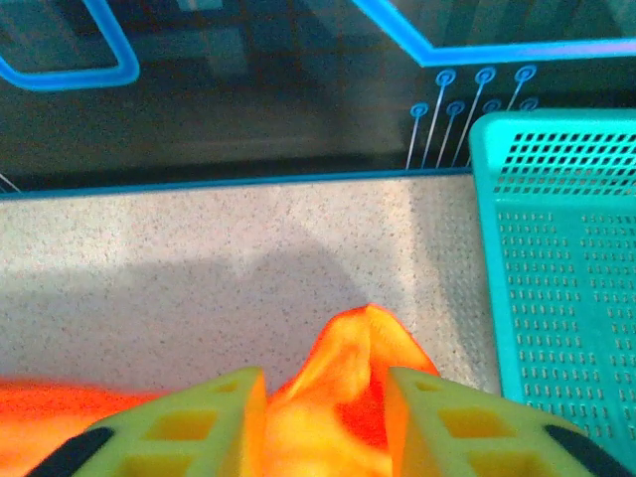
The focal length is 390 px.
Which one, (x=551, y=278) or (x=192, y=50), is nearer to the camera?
(x=192, y=50)

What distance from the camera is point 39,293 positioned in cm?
42.5

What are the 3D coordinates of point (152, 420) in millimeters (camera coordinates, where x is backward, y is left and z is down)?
(-68, 29, 31)

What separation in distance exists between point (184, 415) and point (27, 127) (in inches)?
18.24

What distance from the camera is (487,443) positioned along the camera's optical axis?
0.06 meters

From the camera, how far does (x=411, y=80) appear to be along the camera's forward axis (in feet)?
1.19

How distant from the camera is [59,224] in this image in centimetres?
46.4

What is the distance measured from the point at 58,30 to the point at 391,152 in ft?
1.09

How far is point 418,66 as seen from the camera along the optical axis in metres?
0.35

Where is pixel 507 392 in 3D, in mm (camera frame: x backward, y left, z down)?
(-258, -125, 100)

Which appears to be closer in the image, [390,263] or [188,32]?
[188,32]

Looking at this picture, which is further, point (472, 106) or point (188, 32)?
point (472, 106)

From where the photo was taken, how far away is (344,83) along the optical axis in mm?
364

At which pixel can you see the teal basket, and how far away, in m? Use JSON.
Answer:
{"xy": [556, 258], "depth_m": 0.403}

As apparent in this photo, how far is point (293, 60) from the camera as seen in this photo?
341mm

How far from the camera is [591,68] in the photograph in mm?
349

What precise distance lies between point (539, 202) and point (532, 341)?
6.13 inches

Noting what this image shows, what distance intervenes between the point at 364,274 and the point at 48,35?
0.35 metres
